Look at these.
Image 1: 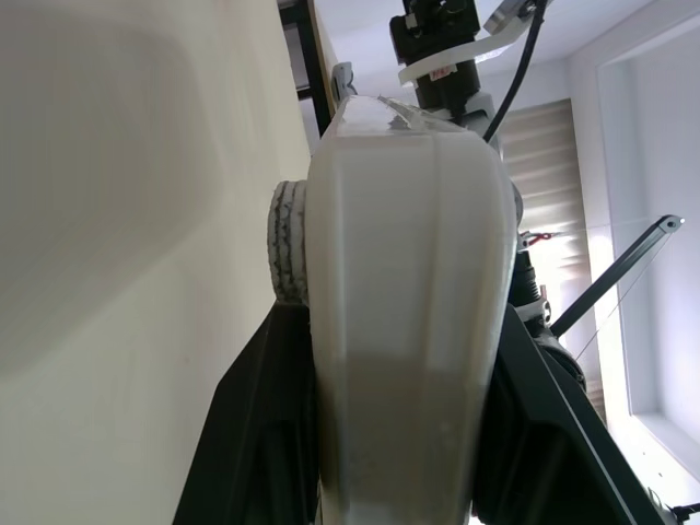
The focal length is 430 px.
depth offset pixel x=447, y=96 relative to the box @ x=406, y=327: 9.6 inches
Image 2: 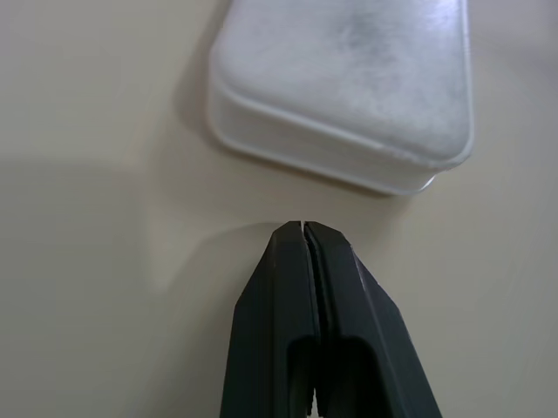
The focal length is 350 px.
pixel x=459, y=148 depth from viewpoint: 3.6 inches
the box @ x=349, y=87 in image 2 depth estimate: 3.5 inches
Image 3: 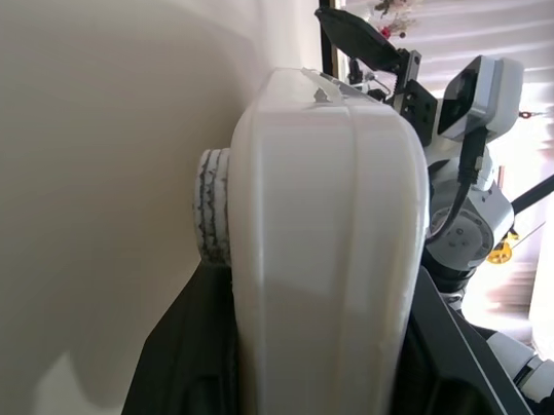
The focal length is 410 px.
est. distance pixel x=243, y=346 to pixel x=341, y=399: 0.7 inches
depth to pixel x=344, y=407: 2.4 inches
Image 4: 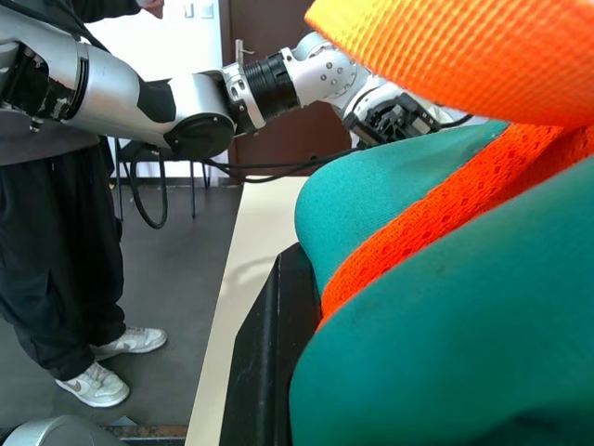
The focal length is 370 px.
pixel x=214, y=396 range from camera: 11.5 inches
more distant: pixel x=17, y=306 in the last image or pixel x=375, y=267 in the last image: pixel x=17, y=306 in the last image
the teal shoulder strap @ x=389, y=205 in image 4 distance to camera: 2.8 inches
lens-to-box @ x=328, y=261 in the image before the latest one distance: 2.2 inches
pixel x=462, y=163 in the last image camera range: 2.7 inches
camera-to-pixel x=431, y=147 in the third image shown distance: 11.0 inches
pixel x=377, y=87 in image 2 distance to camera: 3.6 inches
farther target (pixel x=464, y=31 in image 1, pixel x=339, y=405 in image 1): pixel x=464, y=31 in image 1
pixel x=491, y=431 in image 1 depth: 2.4 inches
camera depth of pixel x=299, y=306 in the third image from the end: 2.4 inches
